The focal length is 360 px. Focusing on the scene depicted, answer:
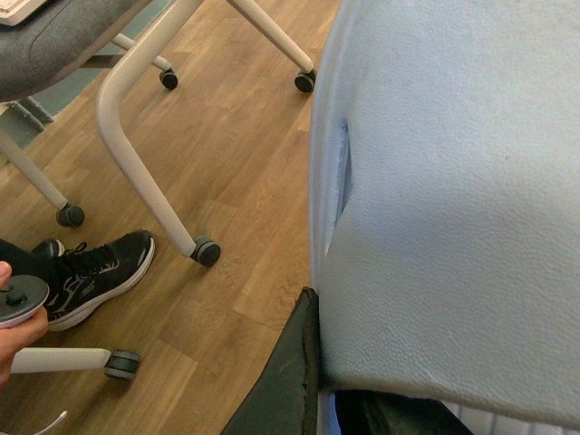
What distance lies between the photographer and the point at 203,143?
3.051ft

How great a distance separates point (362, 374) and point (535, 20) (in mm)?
71

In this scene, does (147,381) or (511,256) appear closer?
(511,256)

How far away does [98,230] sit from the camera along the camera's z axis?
2.938 feet

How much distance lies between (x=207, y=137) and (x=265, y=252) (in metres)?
0.41

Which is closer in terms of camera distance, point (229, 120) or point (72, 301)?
point (72, 301)

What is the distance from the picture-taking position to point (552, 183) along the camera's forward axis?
54mm

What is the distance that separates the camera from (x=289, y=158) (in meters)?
0.80

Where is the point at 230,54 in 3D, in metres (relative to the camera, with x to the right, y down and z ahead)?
(-0.190, -0.537, 1.154)

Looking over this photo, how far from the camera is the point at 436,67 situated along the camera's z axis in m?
0.07

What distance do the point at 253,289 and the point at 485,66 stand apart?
2.035ft

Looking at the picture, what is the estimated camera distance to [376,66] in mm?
78

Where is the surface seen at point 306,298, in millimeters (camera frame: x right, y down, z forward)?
(4, 17, 79)

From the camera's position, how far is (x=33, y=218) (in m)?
1.01

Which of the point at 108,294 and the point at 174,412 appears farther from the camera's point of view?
the point at 108,294

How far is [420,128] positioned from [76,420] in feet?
2.65

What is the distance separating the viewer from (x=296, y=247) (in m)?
0.67
